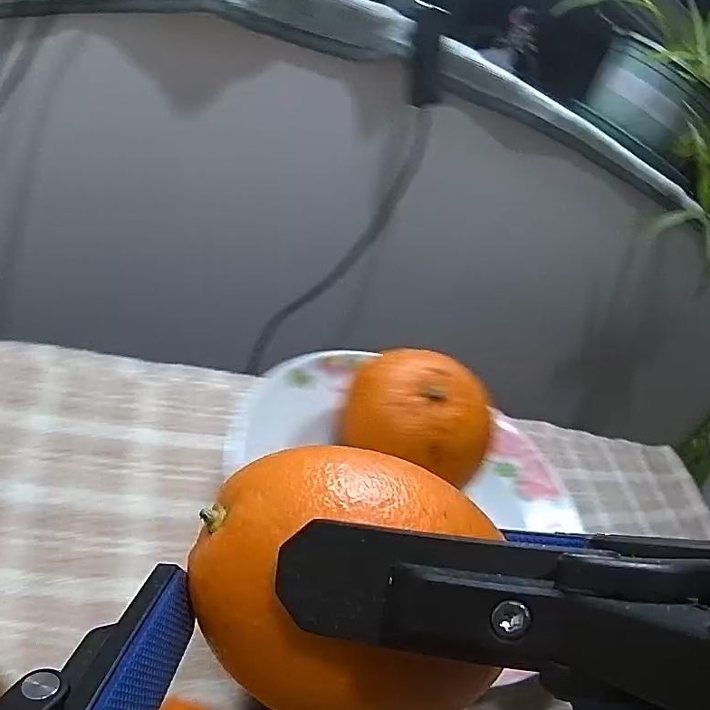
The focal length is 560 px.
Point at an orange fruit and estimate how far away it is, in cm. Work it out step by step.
Pixel: (417, 404)
Endpoints: (352, 383), (490, 436)
Size in the image = sqrt((490 - 352)^2 + (436 - 383)^2) = 148 px
Physical size: about 6.5 cm
Depth = focal length * physical size / size in the image = 560 * 6.5 / 148 = 24.6 cm
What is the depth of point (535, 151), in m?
0.38
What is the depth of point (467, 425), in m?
0.24
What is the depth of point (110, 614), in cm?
17.2
